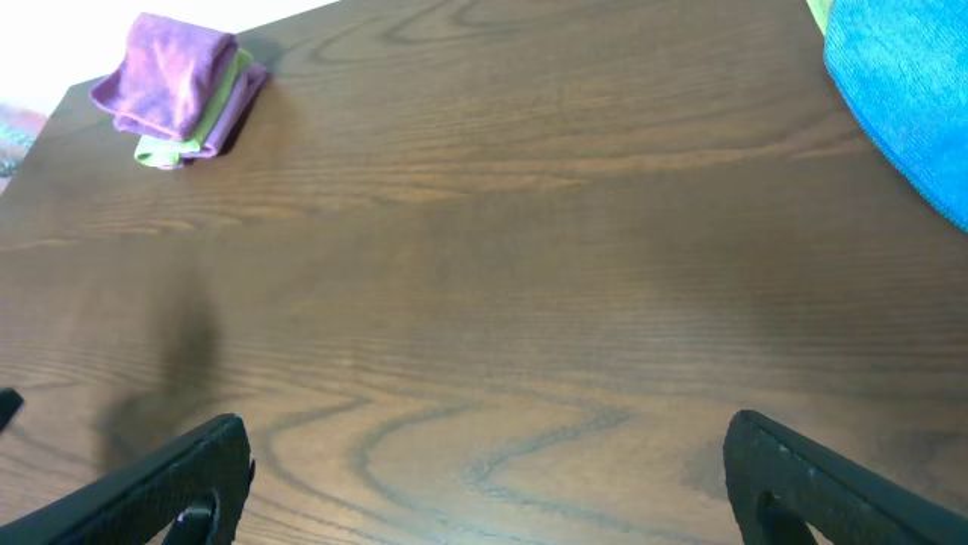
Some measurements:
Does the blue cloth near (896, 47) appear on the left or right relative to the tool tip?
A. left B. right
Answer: B. right
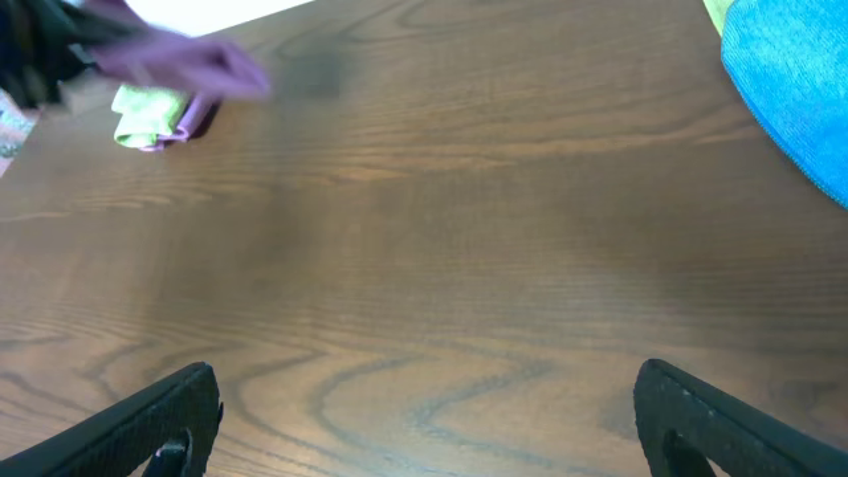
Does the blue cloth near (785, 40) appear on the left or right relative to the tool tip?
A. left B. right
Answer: B. right
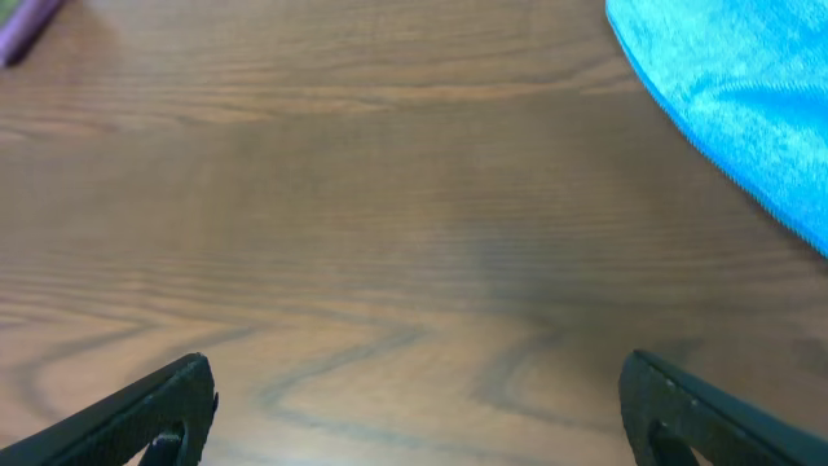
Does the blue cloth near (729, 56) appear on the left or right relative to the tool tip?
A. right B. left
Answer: A. right
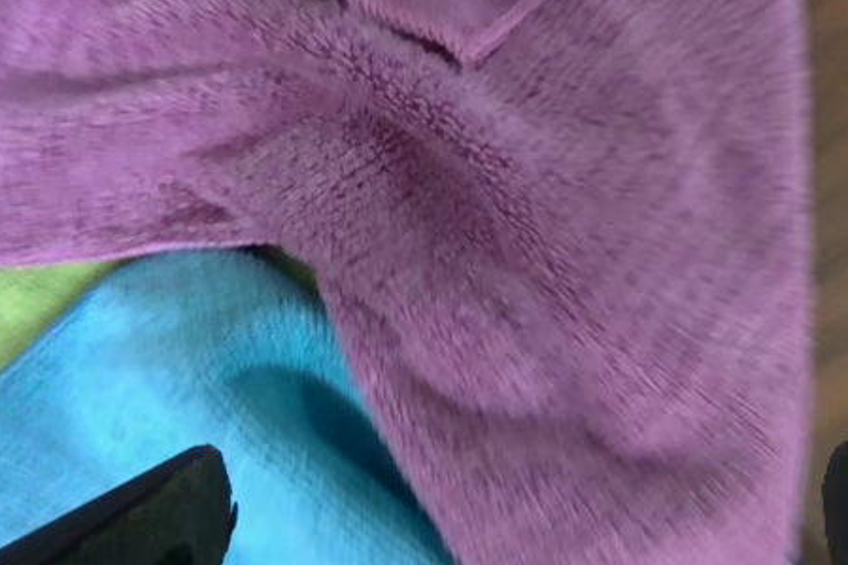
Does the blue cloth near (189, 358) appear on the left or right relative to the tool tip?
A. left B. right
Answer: A. left
